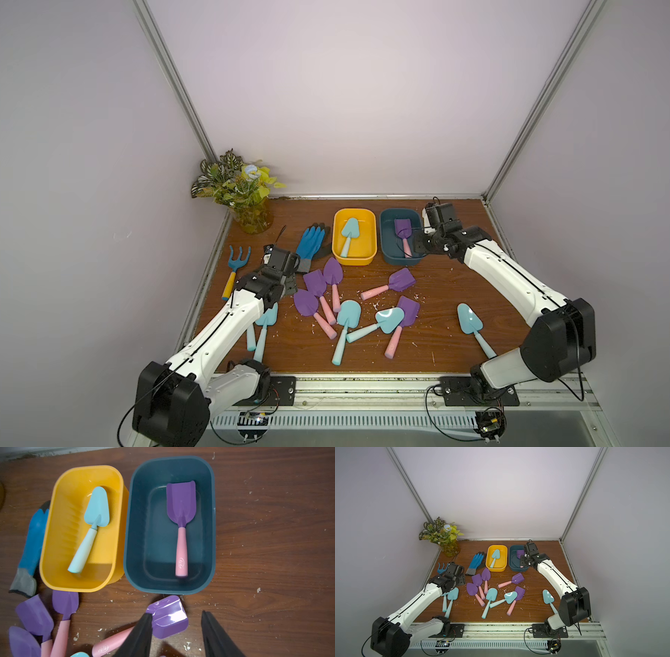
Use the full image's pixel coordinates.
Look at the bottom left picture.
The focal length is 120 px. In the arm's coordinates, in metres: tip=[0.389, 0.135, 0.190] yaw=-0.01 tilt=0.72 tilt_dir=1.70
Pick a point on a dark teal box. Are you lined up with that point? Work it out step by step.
Dark teal box: at (138, 541)
Spot straight below the gripper: (181, 597)
Offset right in the picture: about -0.094 m
Offset up in the picture: about 0.112 m
Picture right, in the arm's axes = (cos(yaw), sin(yaw)) = (cos(-0.01), sin(-0.01)) = (1.000, -0.010)
Picture up, in the arm's axes = (-sin(yaw), cos(yaw)) = (0.010, 1.000)
Move = offset right * picture right + offset up * picture up = -0.094 * (1.000, -0.010) + 0.112 * (0.010, 1.000) = (-0.093, 0.113) m
Goal = tip + move = (0.389, 0.135) + (-0.093, 0.113) = (0.296, 0.248) m
Distance to move = sqrt((-0.093)^2 + 0.113^2) = 0.146 m
Lined up (within 0.02 m)? 0.146 >= 0.02, so no
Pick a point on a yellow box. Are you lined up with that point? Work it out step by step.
Yellow box: at (58, 549)
Spot straight below the gripper: (181, 597)
Offset right in the picture: about -0.270 m
Offset up in the picture: about 0.093 m
Picture right, in the arm's axes = (cos(yaw), sin(yaw)) = (cos(-0.01), sin(-0.01)) = (1.000, -0.010)
Picture up, in the arm's axes = (-sin(yaw), cos(yaw)) = (0.010, 1.000)
Move = offset right * picture right + offset up * picture up = -0.270 * (1.000, -0.010) + 0.093 * (0.010, 1.000) = (-0.269, 0.096) m
Goal = tip + move = (0.389, 0.135) + (-0.269, 0.096) = (0.120, 0.231) m
Distance to move = sqrt((-0.269)^2 + 0.096^2) = 0.286 m
Lined up (within 0.02 m)? 0.286 >= 0.02, so no
